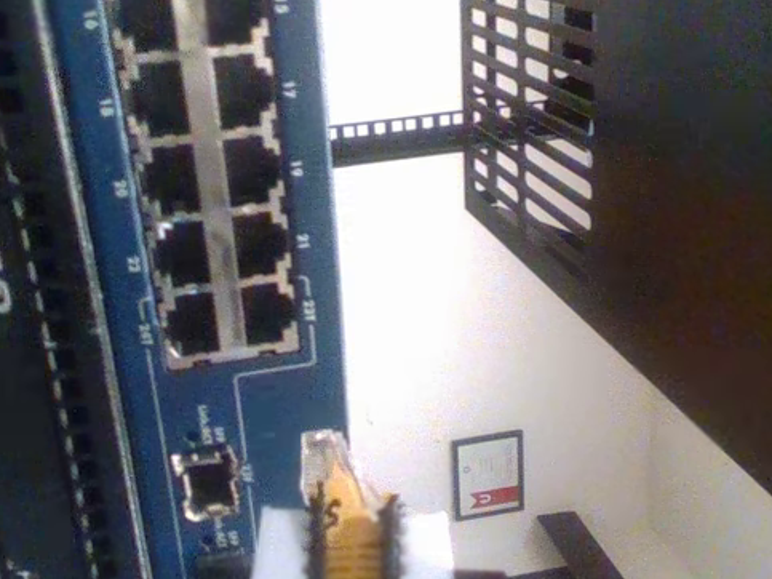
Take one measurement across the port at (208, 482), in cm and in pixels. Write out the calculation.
Actual span ≈ 1.1 cm
Opposite edges: (182, 489), (236, 476)
Apparent span = √((236 − 182)² + (489 − 476)²) = 56 px
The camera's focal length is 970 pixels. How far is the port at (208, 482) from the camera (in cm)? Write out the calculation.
Depth = focal length × actual span ÷ apparent span = 970 × 1.1 ÷ 56 = 19.1 cm
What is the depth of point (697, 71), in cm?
33.4
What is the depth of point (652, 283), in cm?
39.2
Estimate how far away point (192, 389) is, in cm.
18.8
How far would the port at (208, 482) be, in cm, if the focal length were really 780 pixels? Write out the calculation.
Depth = focal length × actual span ÷ apparent span = 780 × 1.1 ÷ 56 = 15.3 cm
